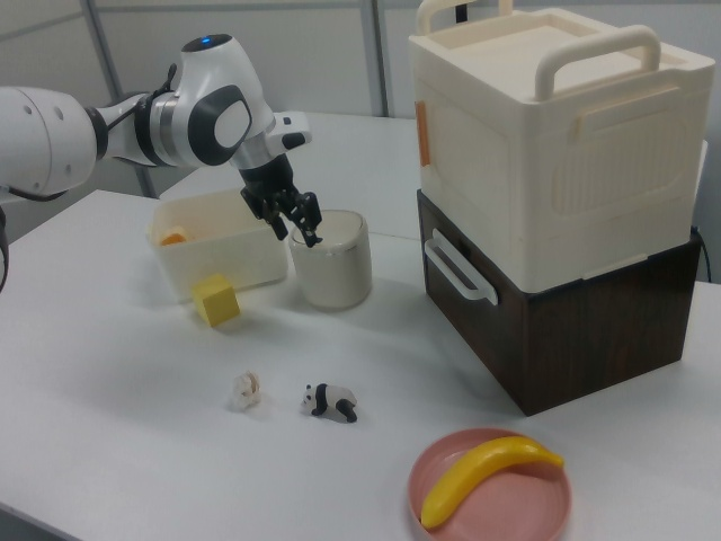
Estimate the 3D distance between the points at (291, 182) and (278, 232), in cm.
12.8
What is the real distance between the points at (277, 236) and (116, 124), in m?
0.337
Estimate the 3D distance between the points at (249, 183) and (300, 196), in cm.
7.8
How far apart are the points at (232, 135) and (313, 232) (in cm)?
25.3
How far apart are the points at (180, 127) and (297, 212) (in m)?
0.266
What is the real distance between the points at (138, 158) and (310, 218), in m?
0.265
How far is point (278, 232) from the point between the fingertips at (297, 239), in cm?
3.4
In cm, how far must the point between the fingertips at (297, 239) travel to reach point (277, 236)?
3.5
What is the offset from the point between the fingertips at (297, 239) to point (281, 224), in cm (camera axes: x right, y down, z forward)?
-2.8, -2.4, 0.6
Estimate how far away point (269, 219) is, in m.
1.102
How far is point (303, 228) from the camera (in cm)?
106.5
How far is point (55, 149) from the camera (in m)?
0.649
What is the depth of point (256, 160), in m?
0.968
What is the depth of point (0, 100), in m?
0.620
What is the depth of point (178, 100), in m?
0.854
